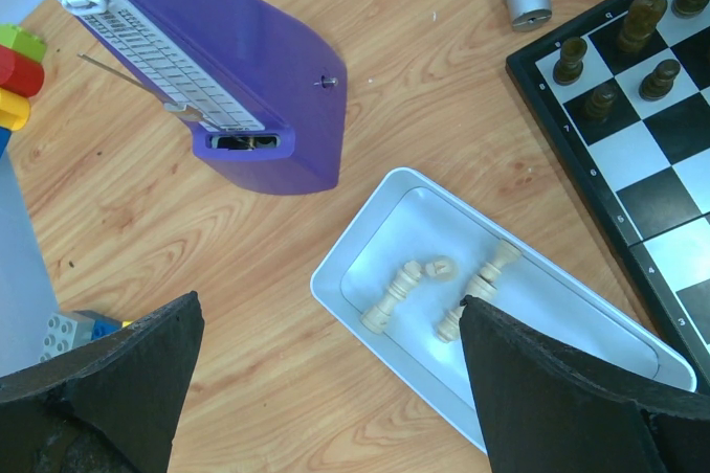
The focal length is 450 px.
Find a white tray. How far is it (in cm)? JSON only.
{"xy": [414, 224], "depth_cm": 31.8}
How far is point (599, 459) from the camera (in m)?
0.07
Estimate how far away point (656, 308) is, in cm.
25.4
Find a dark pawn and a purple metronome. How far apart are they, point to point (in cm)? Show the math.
Dark pawn: at (569, 65), depth: about 25.9 cm
Purple metronome: at (239, 69), depth: about 23.8 cm
Gap across the image: about 18.6 cm
Depth gap = 25.9 - 23.8 = 2.1 cm
Straight-line distance = sqrt(gap across the image^2 + depth gap^2) = sqrt(18.6^2 + 2.1^2) = 18.7 cm
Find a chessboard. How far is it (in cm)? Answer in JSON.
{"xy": [664, 158], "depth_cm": 25.7}
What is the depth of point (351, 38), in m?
0.35
